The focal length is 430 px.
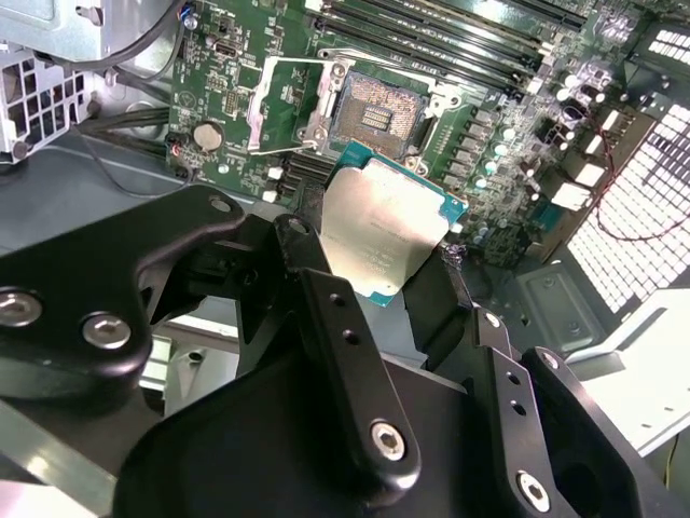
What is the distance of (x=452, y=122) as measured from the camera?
305 millimetres

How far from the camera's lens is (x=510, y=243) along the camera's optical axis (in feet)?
1.192

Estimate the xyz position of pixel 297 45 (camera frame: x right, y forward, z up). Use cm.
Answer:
(-3.0, 27.8, 13.8)

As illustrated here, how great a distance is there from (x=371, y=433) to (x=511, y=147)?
298mm

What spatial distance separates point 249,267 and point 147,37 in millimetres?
192

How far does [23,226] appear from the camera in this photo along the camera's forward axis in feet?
0.792

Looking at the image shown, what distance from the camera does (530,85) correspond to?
272 millimetres

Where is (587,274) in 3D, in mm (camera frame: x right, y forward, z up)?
(167, 291, -12)

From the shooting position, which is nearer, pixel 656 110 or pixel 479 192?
pixel 656 110

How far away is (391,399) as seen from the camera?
0.230 ft

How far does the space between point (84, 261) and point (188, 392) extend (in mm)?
384

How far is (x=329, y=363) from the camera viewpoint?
7.2cm

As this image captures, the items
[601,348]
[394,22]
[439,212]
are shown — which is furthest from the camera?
[394,22]

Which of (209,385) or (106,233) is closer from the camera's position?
(106,233)

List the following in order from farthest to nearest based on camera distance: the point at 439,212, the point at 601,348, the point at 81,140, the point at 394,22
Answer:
the point at 81,140 → the point at 394,22 → the point at 601,348 → the point at 439,212

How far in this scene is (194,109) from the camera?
0.305 meters

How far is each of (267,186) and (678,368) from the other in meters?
0.422

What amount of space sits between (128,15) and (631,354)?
1.249ft

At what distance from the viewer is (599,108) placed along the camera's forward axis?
290 millimetres

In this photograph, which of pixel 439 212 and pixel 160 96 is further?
pixel 160 96

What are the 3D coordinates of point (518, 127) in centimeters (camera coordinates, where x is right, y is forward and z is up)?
(12.6, 30.6, 9.3)

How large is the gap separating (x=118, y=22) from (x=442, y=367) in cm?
30.9

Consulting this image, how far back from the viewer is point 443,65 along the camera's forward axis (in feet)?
0.923
